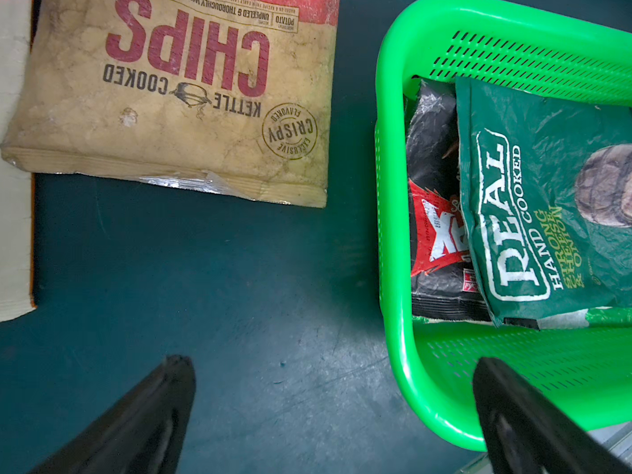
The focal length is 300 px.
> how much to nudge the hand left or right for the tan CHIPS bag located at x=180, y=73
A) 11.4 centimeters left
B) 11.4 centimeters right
A
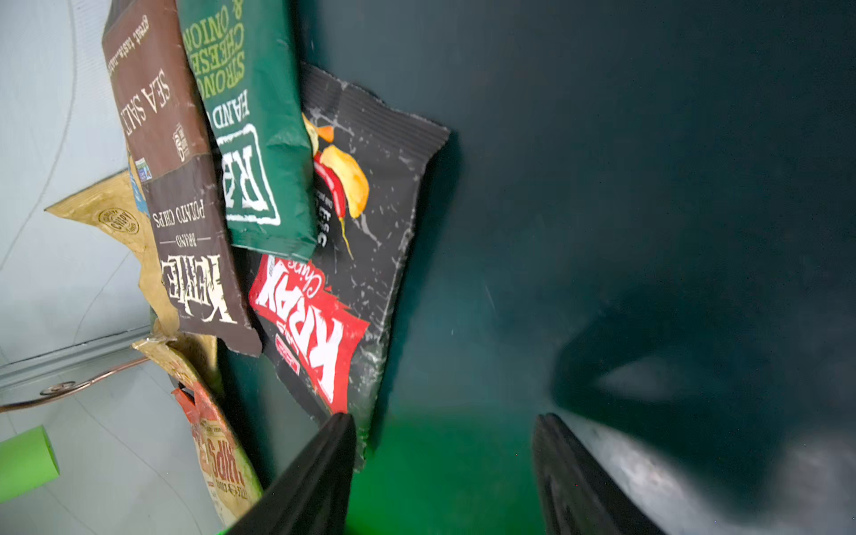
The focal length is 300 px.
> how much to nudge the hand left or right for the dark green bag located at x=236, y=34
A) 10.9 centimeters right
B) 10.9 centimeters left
B
